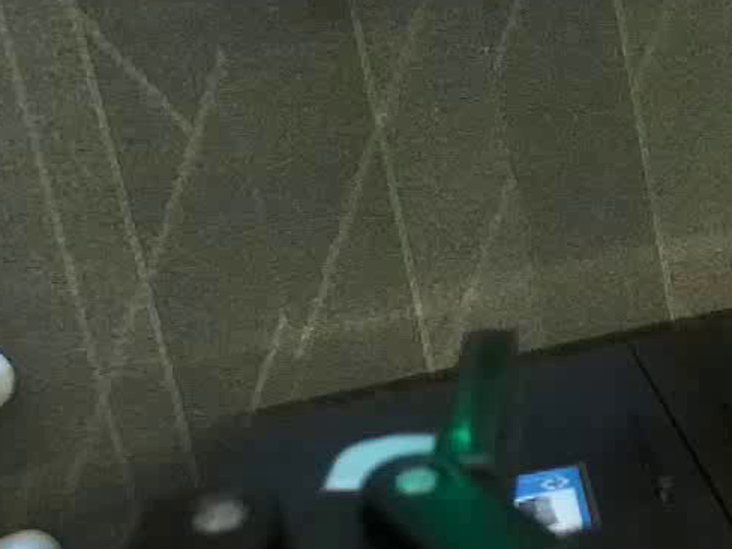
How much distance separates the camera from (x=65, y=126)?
136.1cm

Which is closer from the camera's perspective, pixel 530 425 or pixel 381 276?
pixel 530 425

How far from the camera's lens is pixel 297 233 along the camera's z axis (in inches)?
53.66

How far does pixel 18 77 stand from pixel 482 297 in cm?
58.4

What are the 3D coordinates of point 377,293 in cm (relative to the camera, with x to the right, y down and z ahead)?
(1.6, 2.3, 137.0)

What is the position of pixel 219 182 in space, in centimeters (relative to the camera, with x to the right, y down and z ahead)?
(-16.6, -11.0, 135.9)

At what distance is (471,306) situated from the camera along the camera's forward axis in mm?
1363

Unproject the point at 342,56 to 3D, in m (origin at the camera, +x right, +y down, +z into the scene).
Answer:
(-0.025, -0.255, 1.311)

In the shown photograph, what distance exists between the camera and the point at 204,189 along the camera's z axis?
136.2 cm

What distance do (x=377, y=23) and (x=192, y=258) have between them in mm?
356

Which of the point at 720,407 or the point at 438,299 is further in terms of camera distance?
the point at 438,299

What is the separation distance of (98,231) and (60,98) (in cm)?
15.9

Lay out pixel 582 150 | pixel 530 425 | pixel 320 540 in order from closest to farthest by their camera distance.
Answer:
pixel 320 540 → pixel 530 425 → pixel 582 150

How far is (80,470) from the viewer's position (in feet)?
4.750

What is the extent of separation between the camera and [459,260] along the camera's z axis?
1.352m

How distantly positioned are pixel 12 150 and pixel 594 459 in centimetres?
79.5

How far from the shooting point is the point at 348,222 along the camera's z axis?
1.354 meters

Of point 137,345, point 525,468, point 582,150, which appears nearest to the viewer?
point 525,468

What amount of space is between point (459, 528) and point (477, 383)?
33mm

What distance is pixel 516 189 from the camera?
4.345 ft

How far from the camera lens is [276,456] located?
118.9 centimetres

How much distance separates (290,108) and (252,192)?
11.0cm
